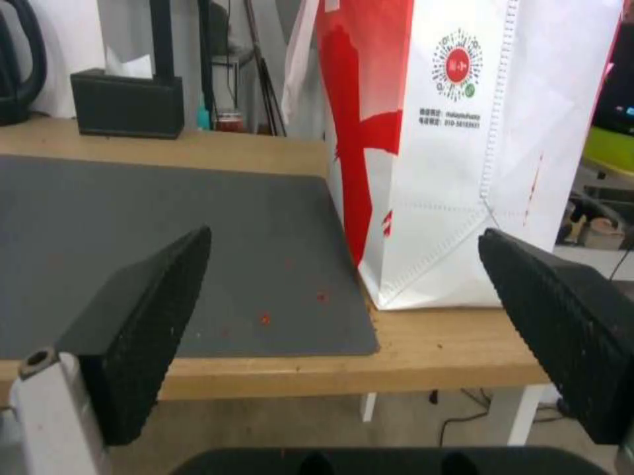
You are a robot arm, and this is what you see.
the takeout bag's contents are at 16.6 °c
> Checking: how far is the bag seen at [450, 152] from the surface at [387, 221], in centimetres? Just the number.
7.3
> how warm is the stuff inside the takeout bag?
the stuff inside the takeout bag is at 16.6 °c.
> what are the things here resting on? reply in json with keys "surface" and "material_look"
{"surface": "table", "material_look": "light wood"}
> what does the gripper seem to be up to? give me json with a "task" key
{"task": "reaching toward the table with its jaws open, possibly to handle the bag"}
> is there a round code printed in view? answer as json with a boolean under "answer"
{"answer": true}
